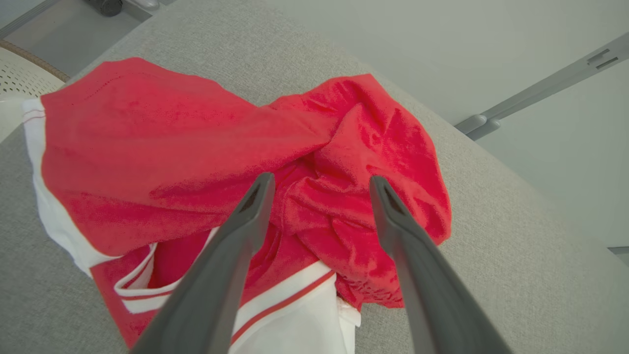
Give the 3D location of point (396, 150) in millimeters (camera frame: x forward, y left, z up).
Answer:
(176, -61, 14)

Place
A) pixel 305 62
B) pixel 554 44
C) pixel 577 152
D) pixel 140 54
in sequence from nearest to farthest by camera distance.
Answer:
1. pixel 140 54
2. pixel 305 62
3. pixel 554 44
4. pixel 577 152

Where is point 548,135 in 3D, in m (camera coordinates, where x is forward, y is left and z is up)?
(0.581, -0.595, 0.086)

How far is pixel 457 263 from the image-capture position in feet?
0.834

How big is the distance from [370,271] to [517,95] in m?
0.601

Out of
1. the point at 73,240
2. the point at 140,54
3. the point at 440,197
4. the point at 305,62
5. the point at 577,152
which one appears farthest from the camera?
the point at 577,152

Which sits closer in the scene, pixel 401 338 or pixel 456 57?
pixel 401 338

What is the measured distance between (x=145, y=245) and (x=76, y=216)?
38 millimetres

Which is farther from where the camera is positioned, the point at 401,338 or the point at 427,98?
the point at 427,98

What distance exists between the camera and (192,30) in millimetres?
245

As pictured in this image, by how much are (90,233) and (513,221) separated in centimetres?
44.7

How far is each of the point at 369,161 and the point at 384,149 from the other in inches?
1.03

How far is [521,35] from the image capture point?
0.415 meters

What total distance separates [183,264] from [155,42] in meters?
0.210

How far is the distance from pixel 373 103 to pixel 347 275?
4.52 inches

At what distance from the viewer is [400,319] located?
0.212 metres

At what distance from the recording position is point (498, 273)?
27.6 cm

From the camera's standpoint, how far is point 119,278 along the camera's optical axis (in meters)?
0.127

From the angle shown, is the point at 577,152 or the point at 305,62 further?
the point at 577,152

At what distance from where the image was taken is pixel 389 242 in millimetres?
80

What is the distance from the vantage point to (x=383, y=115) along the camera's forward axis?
16.7cm

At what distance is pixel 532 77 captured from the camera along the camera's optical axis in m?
0.471

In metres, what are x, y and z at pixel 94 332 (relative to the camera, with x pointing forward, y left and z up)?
(0.142, 0.139, -0.103)
